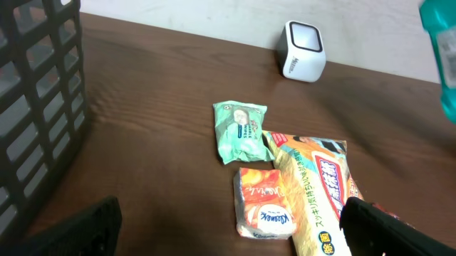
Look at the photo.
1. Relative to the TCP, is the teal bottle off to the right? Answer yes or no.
yes
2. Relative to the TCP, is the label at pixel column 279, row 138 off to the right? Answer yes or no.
yes
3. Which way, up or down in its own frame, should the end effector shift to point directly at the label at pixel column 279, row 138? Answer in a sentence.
In the end effector's frame, pointing straight at the label at pixel column 279, row 138 requires the gripper to move down.
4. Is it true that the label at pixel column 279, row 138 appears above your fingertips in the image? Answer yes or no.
Yes.
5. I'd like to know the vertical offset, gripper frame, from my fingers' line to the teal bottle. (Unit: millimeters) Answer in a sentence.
Aligning the fingers with the teal bottle, as seen in the wrist camera, takes a vertical move of 64 millimetres up.
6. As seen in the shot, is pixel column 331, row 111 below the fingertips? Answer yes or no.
No.
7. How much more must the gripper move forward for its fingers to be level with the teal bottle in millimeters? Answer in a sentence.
The gripper's remaining advance to be level with the teal bottle is 170 millimetres.
